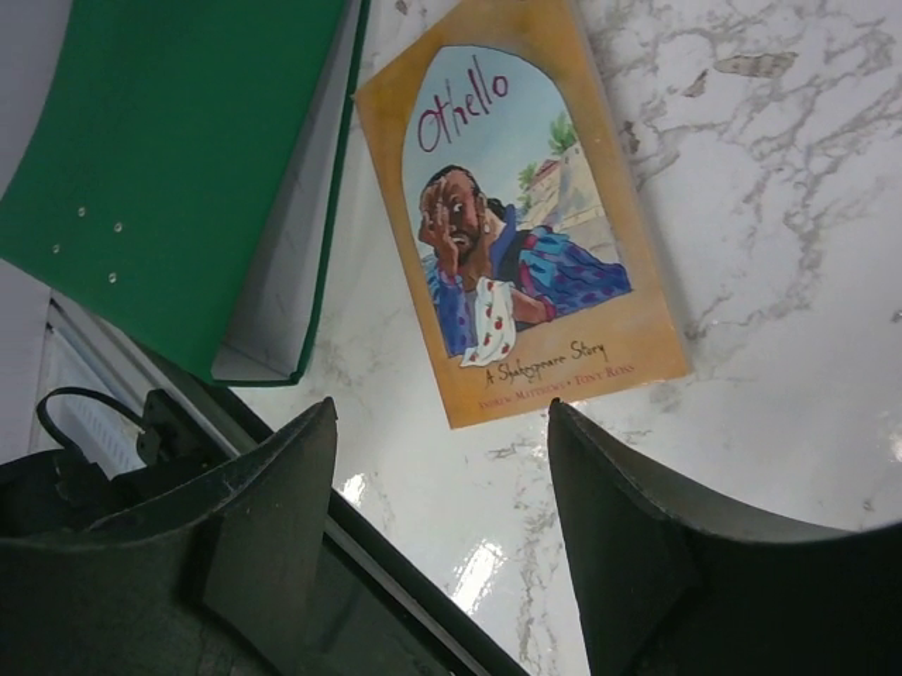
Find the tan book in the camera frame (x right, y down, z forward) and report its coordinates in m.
(0.039, -0.027, 0.255)
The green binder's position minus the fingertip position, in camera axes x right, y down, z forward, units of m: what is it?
(-0.166, -0.112, 0.185)
